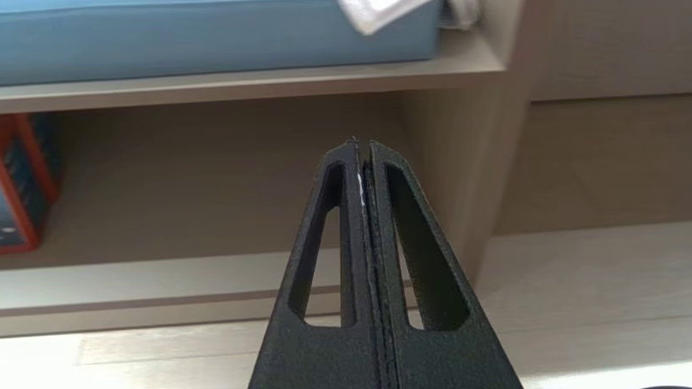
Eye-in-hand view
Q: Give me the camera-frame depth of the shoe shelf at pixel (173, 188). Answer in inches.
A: It's 38 inches away.
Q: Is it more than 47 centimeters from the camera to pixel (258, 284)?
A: yes
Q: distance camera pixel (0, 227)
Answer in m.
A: I'd say 0.81 meters.
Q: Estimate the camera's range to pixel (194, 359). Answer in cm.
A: About 82 centimeters.
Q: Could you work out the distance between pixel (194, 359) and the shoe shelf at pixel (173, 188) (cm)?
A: roughly 30 centimeters
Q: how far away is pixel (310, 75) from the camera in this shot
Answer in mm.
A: Close to 594 millimeters.
